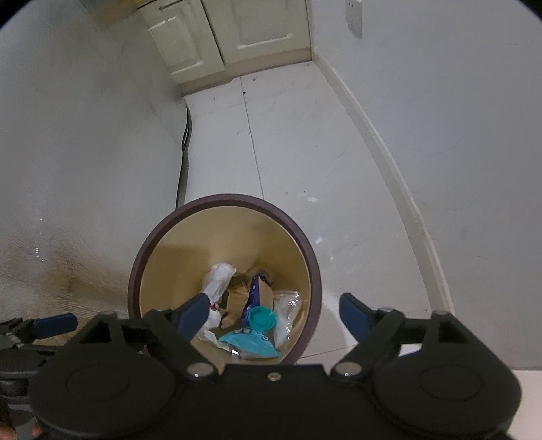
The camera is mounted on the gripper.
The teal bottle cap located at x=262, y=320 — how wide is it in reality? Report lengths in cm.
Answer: 5.3 centimetres
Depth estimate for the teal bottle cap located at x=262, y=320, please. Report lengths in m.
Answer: 0.443 metres
